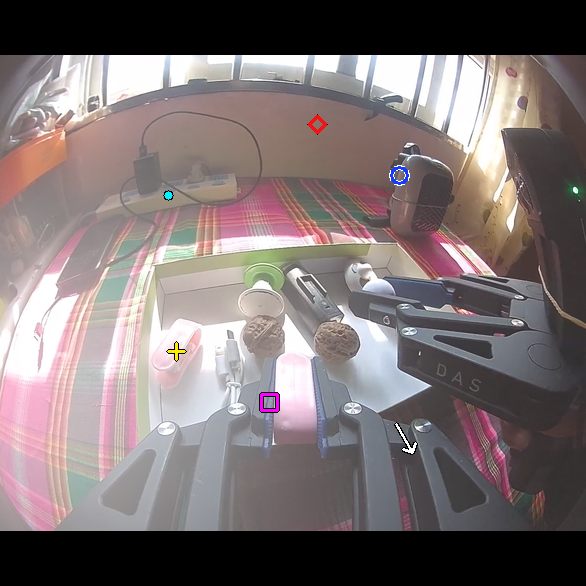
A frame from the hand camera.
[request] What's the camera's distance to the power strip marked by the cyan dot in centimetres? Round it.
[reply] Roughly 31cm from the viewpoint.
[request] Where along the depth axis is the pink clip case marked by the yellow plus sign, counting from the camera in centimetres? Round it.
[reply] Maybe 13cm.
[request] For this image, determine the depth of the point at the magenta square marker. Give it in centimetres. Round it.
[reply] The point at the magenta square marker sits about 8cm away.
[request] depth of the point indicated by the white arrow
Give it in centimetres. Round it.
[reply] Looks like 6cm.
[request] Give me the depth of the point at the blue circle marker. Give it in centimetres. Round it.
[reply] Around 28cm.
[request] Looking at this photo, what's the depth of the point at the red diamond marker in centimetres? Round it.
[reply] Roughly 39cm from the viewpoint.
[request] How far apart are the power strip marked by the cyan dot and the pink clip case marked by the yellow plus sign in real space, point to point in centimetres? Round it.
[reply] Estimated: 29cm.
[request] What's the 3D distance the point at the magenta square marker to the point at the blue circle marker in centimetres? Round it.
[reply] Looks like 33cm.
